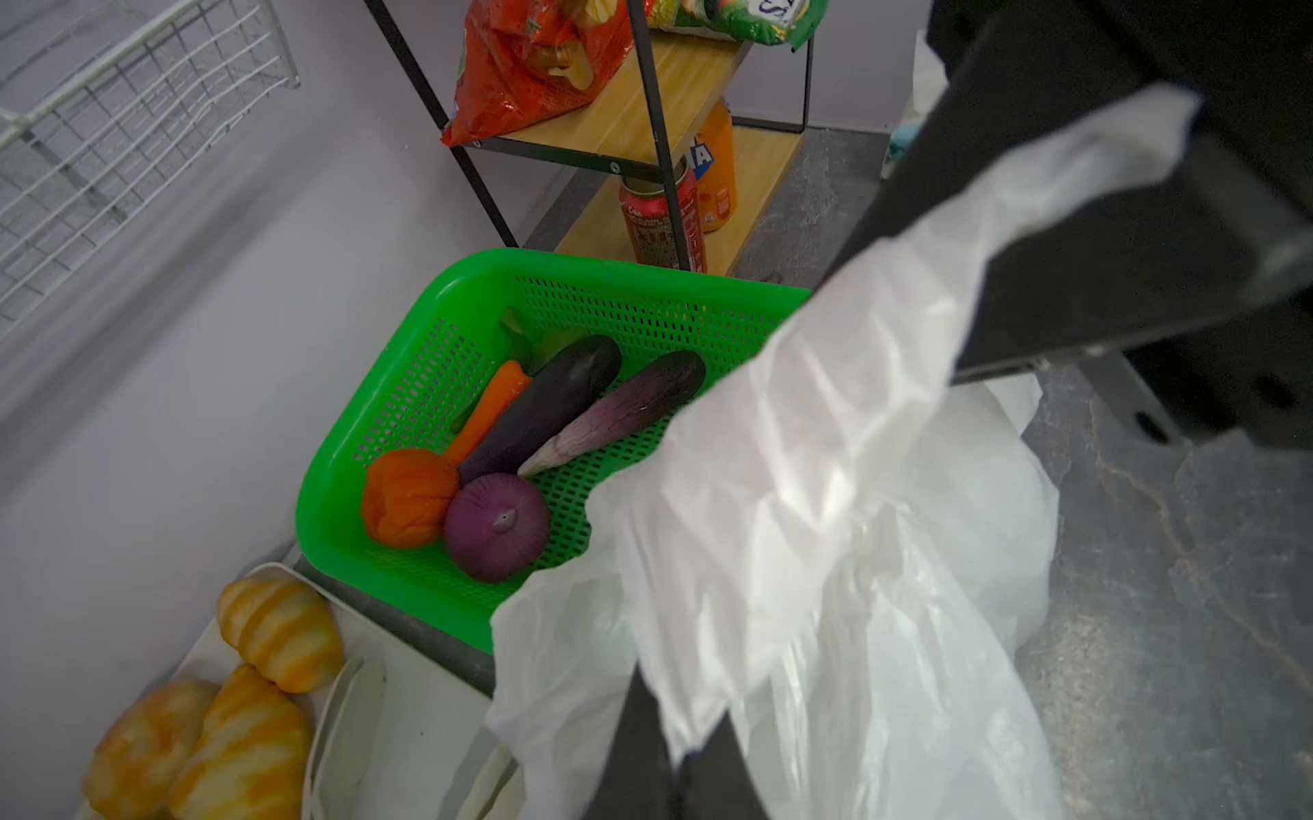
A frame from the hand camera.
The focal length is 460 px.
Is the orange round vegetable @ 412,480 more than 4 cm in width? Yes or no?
yes
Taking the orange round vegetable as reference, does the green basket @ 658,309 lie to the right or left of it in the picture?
right
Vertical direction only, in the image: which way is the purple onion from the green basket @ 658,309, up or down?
down
